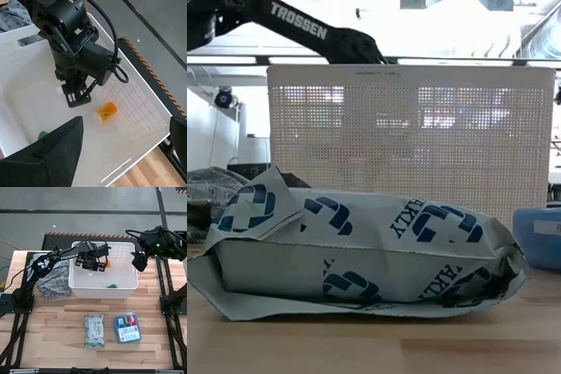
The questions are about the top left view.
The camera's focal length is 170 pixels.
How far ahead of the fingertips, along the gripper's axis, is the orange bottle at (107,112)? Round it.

38 cm

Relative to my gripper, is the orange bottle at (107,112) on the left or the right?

left

